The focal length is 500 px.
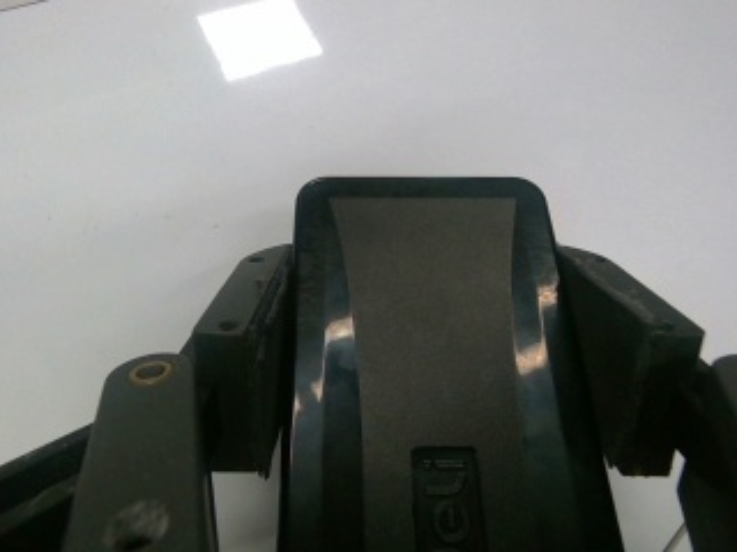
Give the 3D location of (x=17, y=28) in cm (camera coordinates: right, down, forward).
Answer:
(-11.4, -8.0, 16.0)

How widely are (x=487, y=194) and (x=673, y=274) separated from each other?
69mm

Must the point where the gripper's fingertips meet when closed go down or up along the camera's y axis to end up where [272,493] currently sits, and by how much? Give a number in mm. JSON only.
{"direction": "down", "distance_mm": 34}

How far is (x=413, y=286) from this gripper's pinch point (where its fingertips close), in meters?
0.029

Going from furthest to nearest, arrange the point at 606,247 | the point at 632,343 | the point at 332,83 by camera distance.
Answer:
the point at 332,83 → the point at 606,247 → the point at 632,343

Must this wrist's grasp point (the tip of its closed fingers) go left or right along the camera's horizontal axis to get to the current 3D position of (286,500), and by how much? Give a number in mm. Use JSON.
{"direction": "left", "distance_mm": 21}

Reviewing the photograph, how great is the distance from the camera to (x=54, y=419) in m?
0.104

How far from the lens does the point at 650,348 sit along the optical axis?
6.7 centimetres

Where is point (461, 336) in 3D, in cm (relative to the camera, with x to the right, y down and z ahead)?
(1.5, 1.0, 7.9)

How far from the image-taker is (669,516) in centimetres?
10.2

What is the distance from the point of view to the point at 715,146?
151 millimetres

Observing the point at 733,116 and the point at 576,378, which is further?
the point at 733,116

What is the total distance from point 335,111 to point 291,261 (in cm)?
7.3

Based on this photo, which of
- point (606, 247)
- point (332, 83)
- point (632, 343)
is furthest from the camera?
point (332, 83)

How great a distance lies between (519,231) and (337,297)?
0.035 meters

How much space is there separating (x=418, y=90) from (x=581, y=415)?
114 mm

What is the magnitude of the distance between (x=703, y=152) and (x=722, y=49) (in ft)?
0.178

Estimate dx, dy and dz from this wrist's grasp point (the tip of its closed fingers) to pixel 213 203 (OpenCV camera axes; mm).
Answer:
(-51, -26, 19)

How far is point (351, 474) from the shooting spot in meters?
0.069

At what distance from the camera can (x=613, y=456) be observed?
0.074 metres

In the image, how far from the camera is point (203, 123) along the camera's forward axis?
145 mm

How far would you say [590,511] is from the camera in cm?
6.8

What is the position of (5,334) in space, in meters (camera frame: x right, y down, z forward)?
(-0.083, 0.013, 0.112)

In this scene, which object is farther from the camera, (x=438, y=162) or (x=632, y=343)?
(x=438, y=162)

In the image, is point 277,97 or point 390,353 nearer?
point 390,353

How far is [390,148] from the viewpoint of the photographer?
14.4 centimetres

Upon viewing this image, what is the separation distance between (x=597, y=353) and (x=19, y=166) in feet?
0.488
